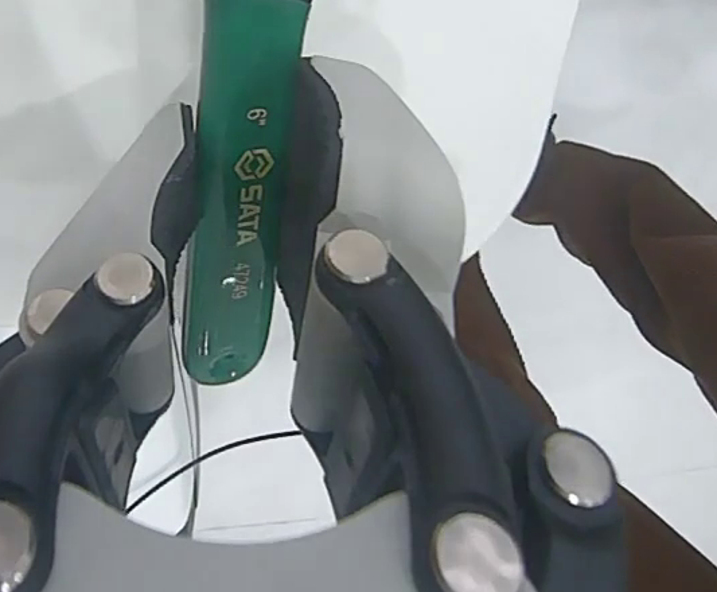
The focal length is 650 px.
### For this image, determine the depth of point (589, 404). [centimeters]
133.7

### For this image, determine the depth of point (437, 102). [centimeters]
15.7

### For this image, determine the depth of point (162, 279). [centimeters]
8.6

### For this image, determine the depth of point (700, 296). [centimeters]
60.6

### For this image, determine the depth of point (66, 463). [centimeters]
7.2

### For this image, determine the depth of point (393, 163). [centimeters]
10.0

